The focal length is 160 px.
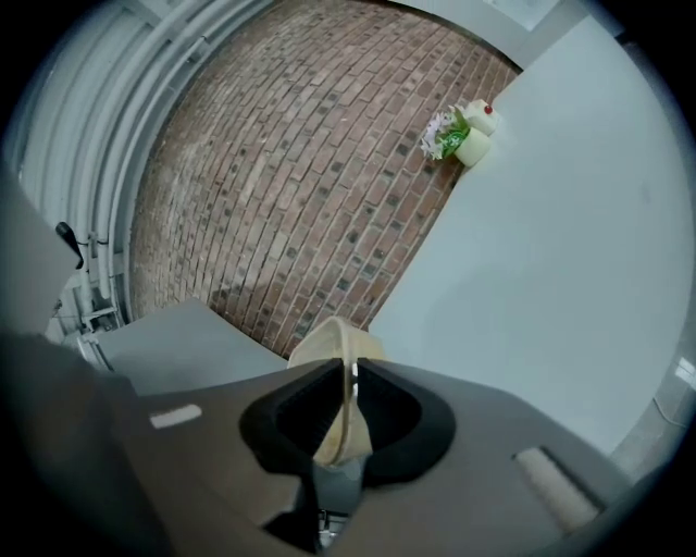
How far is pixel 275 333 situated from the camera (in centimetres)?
69.0

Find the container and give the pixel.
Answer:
[338,347]

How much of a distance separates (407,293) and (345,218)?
1.081ft

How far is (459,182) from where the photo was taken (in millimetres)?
465

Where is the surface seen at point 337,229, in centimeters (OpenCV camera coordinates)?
(-3.7, -17.4, 57.3)

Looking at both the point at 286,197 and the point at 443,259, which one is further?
the point at 286,197

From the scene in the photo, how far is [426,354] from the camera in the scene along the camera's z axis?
10.48 inches

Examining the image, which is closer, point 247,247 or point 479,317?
point 479,317

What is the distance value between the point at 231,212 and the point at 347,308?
0.632 meters

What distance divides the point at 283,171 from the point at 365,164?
309 mm

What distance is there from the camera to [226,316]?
0.697m

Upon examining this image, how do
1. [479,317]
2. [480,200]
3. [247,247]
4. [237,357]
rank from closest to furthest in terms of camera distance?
[479,317] → [480,200] → [237,357] → [247,247]

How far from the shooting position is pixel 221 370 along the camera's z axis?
0.427m

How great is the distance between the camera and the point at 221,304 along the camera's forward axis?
2.251 feet

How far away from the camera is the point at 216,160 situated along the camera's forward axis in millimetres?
534

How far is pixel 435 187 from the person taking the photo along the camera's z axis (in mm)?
512

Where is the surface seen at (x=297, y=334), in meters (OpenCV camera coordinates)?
(-0.220, 0.248, 0.681)

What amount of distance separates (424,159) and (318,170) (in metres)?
0.390
